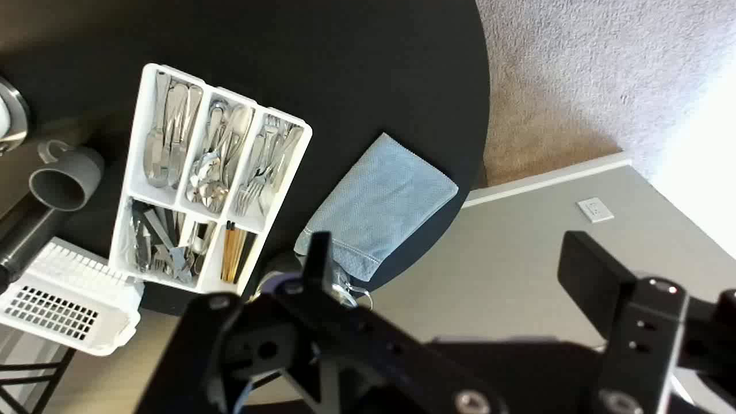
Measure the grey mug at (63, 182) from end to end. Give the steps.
Actual span ≈ 11.2 cm
Endpoints: (56, 208), (73, 148)
Span in pixels = √((73 - 56)² + (208 - 148)²) = 62 px
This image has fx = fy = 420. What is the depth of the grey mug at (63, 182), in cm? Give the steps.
Distance = focal length × actual span / span in pixels = 420 × 11.2 / 62 = 75.9 cm
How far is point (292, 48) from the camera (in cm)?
71.7
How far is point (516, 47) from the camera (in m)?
1.50
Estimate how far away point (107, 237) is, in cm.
92.7
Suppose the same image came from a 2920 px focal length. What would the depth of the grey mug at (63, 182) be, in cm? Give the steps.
Distance = focal length × actual span / span in pixels = 2920 × 11.2 / 62 = 527.5 cm
